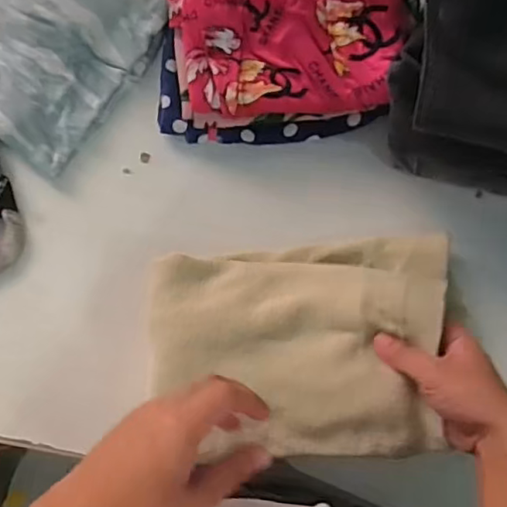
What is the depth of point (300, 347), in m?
0.42
